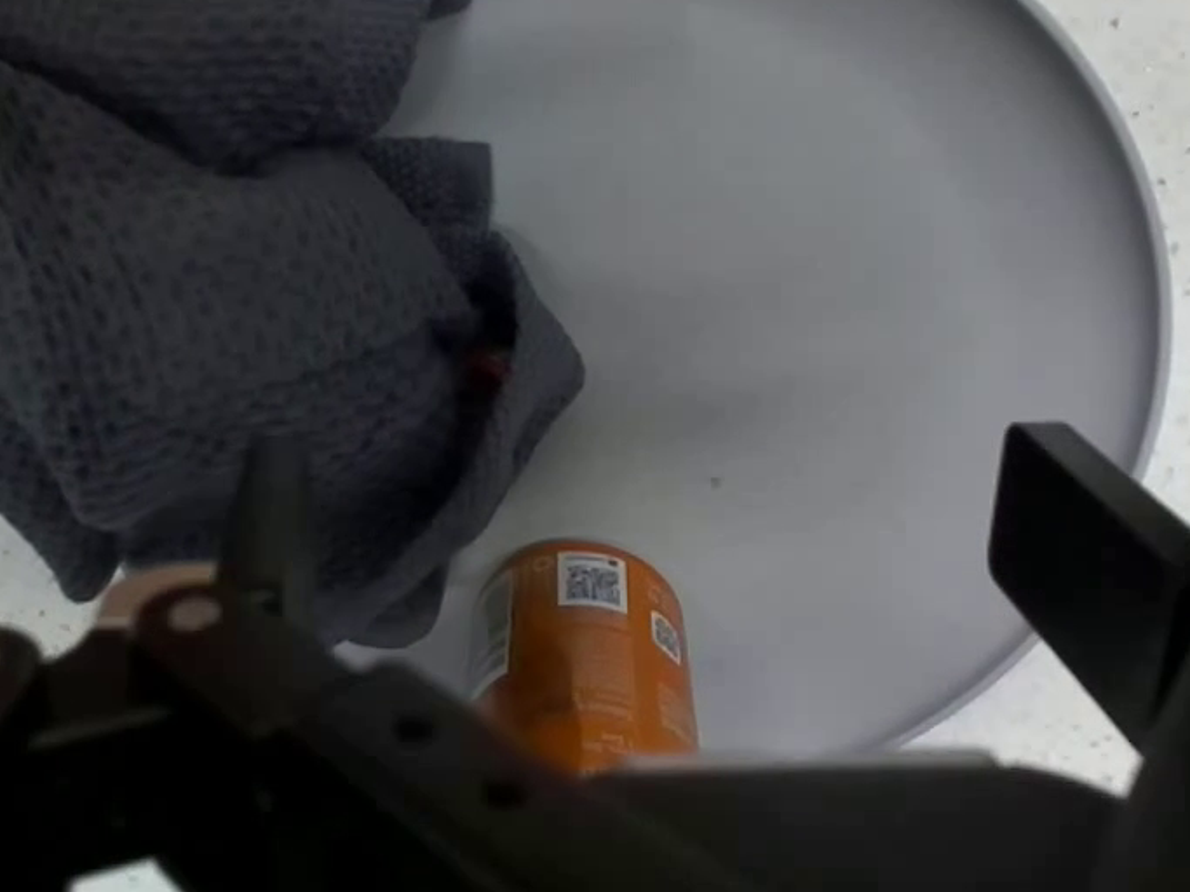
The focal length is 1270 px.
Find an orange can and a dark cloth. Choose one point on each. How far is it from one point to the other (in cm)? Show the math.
Orange can: at (589, 664), depth ≈ 29.9 cm
Dark cloth: at (126, 263), depth ≈ 22.6 cm
Gap in the image plane ≈ 12.9 cm
Depth gap = 29.9 - 22.6 = 7.3 cm
Total distance = √(gap in the image plane² + depth gap²) = √(12.9² + 7.3²) = 14.8 cm
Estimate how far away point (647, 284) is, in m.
0.31
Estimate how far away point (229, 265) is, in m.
0.23
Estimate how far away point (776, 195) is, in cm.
29.7
